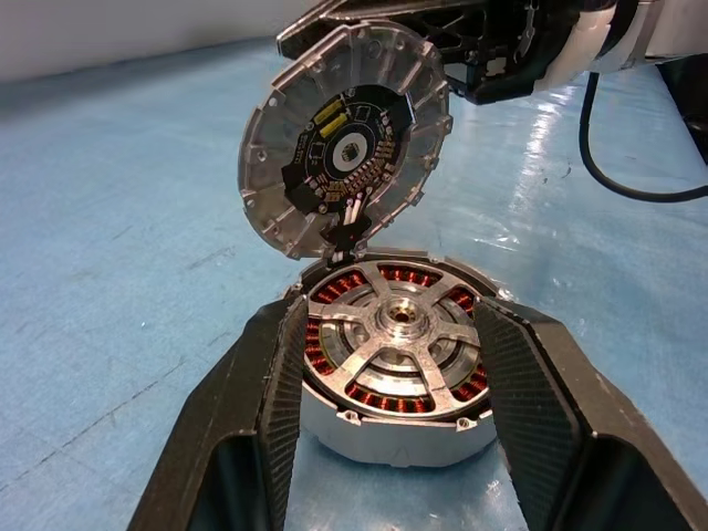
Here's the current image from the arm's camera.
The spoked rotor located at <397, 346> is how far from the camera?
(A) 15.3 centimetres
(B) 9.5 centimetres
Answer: A
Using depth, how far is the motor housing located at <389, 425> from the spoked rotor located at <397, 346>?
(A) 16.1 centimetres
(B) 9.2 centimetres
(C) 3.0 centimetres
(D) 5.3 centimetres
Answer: C
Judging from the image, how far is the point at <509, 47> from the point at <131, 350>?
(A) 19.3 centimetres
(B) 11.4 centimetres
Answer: A
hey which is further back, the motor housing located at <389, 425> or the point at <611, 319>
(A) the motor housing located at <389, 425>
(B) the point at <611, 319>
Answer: B
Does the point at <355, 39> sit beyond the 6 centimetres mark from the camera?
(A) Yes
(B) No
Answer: A
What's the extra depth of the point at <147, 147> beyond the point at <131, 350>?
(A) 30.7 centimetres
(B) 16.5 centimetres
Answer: B
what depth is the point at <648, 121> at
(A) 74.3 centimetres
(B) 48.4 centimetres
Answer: B
